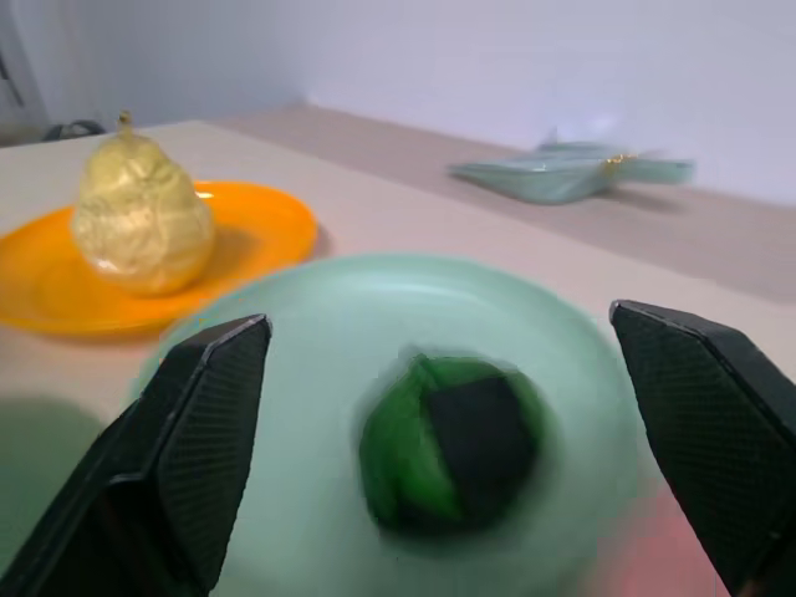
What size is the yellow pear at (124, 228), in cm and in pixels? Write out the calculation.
Actual size ≈ 7.0 cm
Edge pixels: (90, 262), (183, 171)
Apparent size = √((183 - 90)² + (262 - 171)²) = 130 px
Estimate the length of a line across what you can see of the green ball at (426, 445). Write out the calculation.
Actual size ≈ 5.8 cm
Edge pixels: (361, 441), (538, 454)
Apparent size = √((538 - 361)² + (454 - 441)²) = 177 px
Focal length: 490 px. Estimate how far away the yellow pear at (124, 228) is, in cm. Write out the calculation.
Depth = focal length · actual size / apparent size = 490 · 7.0 / 130 = 26.4 cm
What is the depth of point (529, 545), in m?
0.136
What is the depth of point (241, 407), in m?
0.082
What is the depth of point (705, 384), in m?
0.072
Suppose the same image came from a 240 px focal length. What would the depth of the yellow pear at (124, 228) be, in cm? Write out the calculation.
Depth = focal length · actual size / apparent size = 240 · 7.0 / 130 = 12.9 cm
